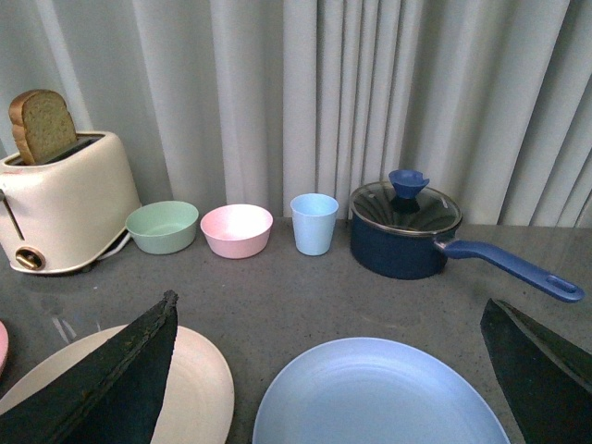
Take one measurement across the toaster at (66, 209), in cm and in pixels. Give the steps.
Physical size: about 15.5 cm
Edge pixels: (50, 161), (85, 265)
Apparent size = sqrt((85 - 50)^2 + (265 - 161)^2) = 110 px
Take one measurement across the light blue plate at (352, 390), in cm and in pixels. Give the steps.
Physical size: about 20.4 cm
Edge pixels: (267, 390), (474, 390)
Apparent size = 474 - 267 = 207 px
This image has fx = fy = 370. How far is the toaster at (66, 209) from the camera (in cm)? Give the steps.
Depth = focal length * physical size / apparent size = 370 * 15.5 / 110 = 52.1 cm
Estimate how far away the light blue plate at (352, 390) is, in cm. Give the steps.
Depth = focal length * physical size / apparent size = 370 * 20.4 / 207 = 36.5 cm
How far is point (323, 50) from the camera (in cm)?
54.8
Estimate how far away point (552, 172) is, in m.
0.646
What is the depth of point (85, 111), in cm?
61.7
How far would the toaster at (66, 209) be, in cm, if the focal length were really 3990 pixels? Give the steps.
Depth = focal length * physical size / apparent size = 3990 * 15.5 / 110 = 562.2 cm
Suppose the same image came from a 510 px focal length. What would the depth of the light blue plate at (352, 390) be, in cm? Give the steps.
Depth = focal length * physical size / apparent size = 510 * 20.4 / 207 = 50.3 cm
